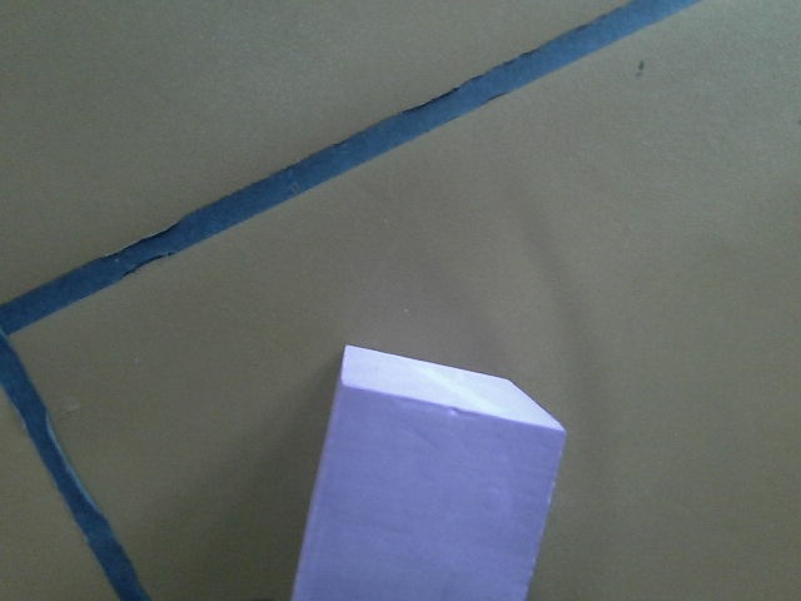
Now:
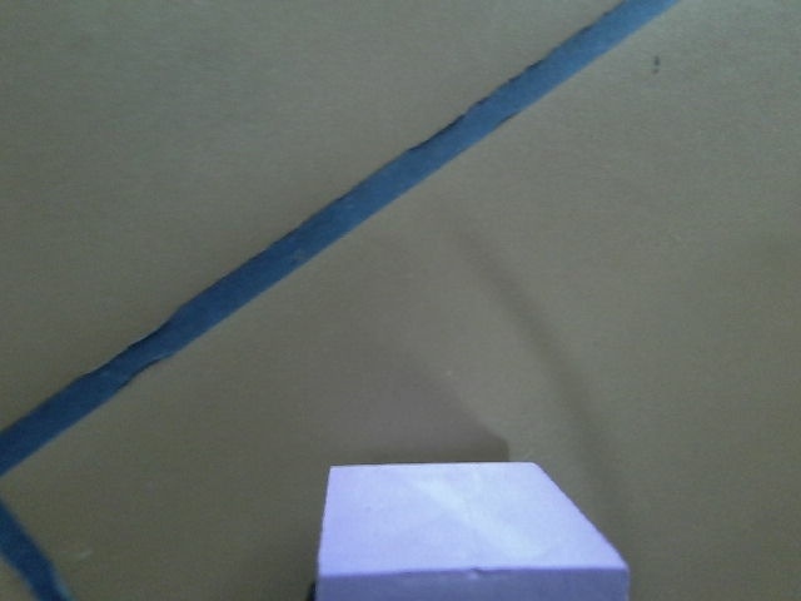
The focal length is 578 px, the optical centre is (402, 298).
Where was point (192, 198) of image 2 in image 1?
[211, 123]
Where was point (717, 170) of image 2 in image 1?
[681, 173]
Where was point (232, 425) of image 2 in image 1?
[215, 322]
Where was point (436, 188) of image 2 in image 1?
[423, 148]
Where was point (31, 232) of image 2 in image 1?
[75, 130]
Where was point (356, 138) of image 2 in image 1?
[359, 93]
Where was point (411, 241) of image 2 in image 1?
[393, 190]
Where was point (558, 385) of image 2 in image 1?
[504, 338]
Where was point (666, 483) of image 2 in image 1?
[587, 443]
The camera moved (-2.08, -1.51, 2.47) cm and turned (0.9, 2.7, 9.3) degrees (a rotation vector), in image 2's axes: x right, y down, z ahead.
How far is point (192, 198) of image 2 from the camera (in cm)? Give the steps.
In image 1: (211, 123)
Lens distortion: small
Without the rotation = (211, 123) rotated by (-0.9, -2.7, -9.3) degrees = (156, 166)
Disparity in x = 156 - 192 = -36 px
Pixels from centre = 156 - 402 = -246 px
Depth = (focal length * move right - pixels from centre * move ahead) / disparity = (578 * (-2.08) - (-246) * 2.47) / (-36) = (-1202.24 - (-607.62)) / (-36) = -594.62 / (-36) = 16.5 cm
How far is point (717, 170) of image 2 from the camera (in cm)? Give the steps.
In image 1: (681, 173)
Lens distortion: small
Without the rotation = (681, 173) rotated by (-0.9, -2.7, -9.3) degrees = (625, 145)
Disparity in x = 625 - 717 = -92 px
Pixels from centre = 625 - 402 = 223 px
Depth = (focal length * move right - pixels from centre * move ahead) / disparity = (578 * (-2.08) - 223 * 2.47) / (-92) = (-1202.24 - 550.81) / (-92) = -1753.05 / (-92) = 19.1 cm
